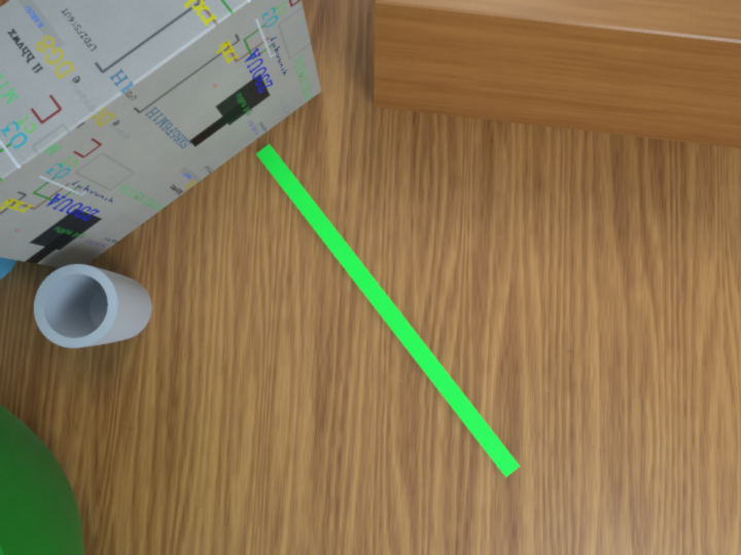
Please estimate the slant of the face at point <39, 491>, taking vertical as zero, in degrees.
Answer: ~20 deg
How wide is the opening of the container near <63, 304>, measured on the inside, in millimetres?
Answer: ~31 mm
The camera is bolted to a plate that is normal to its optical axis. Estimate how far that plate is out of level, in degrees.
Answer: ~5 deg
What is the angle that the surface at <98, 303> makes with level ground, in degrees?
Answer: ~0 deg
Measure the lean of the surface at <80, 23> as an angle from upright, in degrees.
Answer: ~90 deg
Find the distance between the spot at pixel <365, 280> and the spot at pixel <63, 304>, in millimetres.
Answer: ~159 mm
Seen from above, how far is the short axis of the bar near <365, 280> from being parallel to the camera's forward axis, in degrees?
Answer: ~52 deg
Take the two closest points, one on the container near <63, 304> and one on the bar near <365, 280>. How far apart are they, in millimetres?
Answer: ~97 mm
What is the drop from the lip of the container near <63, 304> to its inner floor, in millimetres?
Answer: ~37 mm
